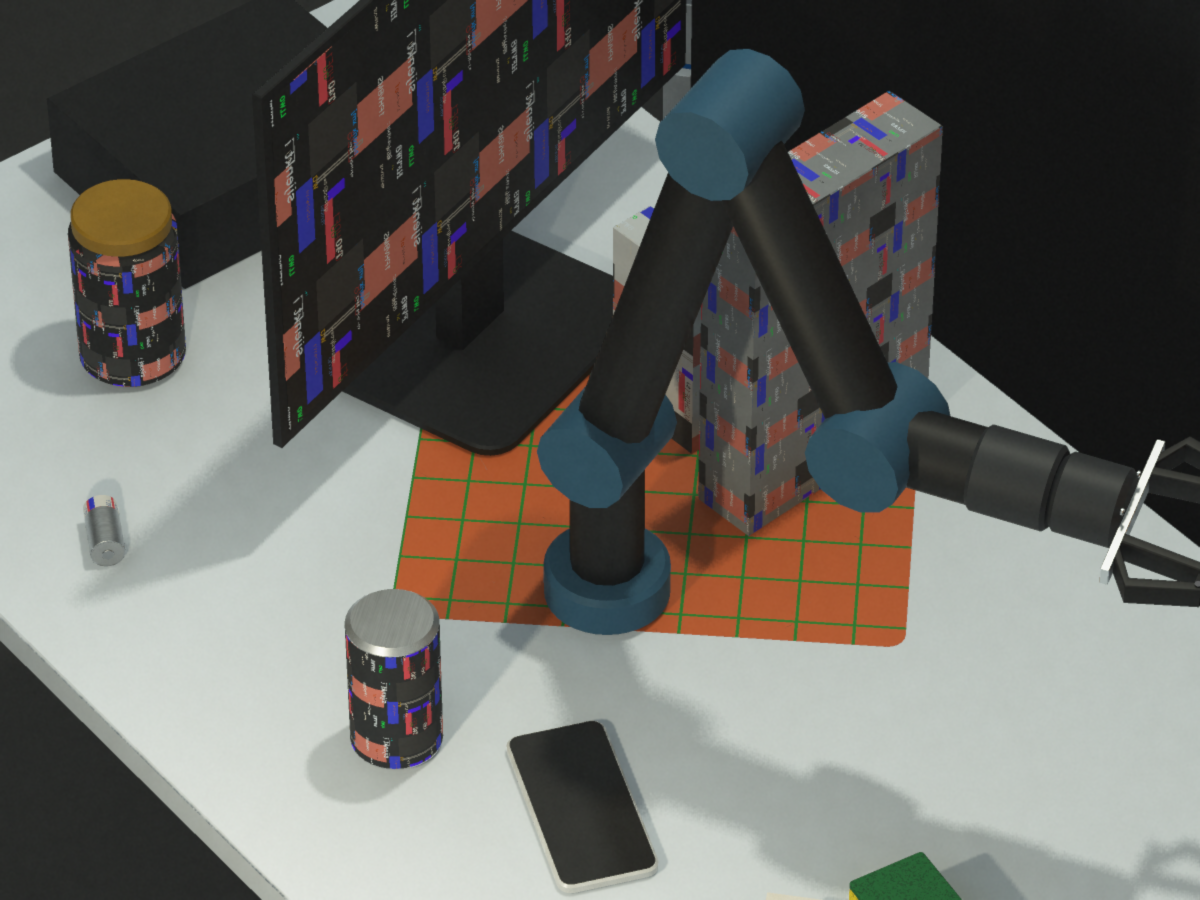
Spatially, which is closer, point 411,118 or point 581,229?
point 411,118

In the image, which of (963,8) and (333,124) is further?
(963,8)

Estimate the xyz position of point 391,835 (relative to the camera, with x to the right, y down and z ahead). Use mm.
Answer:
(-145, 269, 3648)

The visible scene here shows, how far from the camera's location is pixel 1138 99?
4172mm

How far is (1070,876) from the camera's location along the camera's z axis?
3.619 metres

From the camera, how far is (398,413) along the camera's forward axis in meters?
3.953

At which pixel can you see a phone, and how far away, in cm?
[582,807], 365.6 cm

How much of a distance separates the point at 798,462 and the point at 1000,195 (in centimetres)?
61.0

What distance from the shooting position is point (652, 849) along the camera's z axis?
3.627 m

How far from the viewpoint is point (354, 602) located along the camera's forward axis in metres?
3.816

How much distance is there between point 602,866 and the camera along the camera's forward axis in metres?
3.615

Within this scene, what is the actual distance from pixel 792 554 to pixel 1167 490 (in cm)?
45.0

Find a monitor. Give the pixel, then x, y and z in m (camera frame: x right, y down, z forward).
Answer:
(436, 205), at (-0.120, -0.180, 3.847)

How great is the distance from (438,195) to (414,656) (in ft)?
1.315

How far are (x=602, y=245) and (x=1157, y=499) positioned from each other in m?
0.592

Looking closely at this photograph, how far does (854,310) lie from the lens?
346.8cm

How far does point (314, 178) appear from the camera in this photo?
3.675 m

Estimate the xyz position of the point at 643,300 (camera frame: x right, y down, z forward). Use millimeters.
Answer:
(30, -102, 3564)

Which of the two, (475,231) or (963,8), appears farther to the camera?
(963,8)
